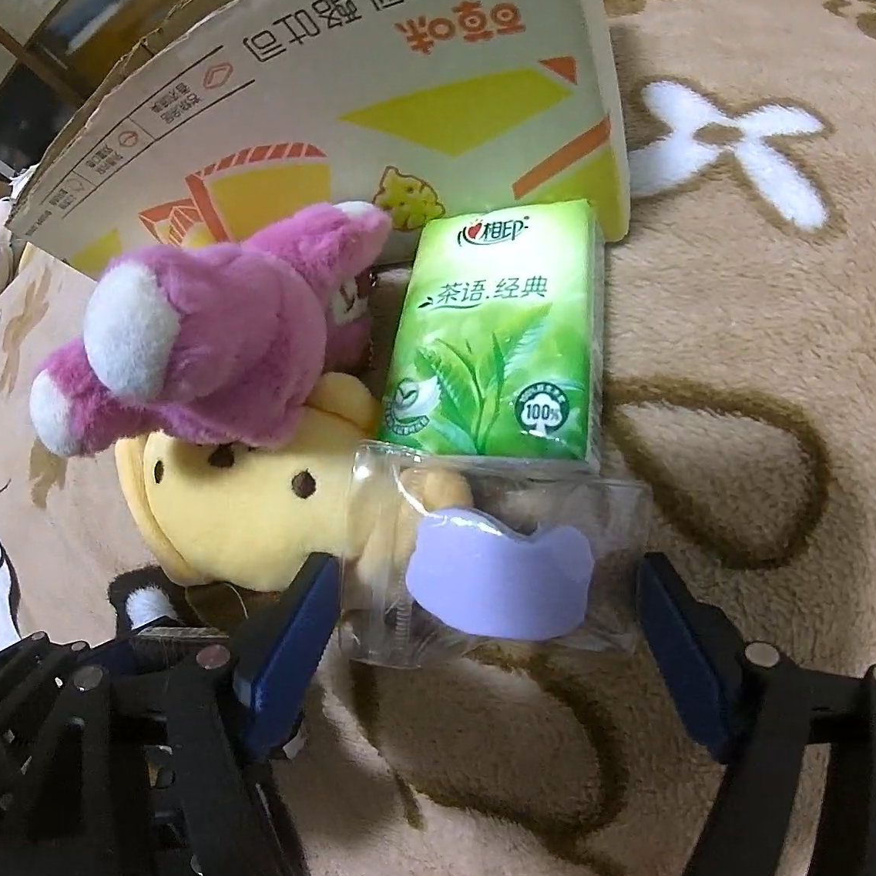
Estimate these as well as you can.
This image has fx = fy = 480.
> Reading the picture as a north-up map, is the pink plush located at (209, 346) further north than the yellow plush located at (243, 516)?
yes
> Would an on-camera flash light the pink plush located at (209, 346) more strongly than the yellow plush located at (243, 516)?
yes
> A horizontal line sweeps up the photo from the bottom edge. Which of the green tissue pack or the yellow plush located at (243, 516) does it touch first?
the yellow plush
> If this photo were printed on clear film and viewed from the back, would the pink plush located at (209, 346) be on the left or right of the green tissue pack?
right
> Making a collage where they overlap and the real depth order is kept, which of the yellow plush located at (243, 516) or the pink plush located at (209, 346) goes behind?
the yellow plush
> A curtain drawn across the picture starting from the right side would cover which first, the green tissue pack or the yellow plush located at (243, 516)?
the green tissue pack
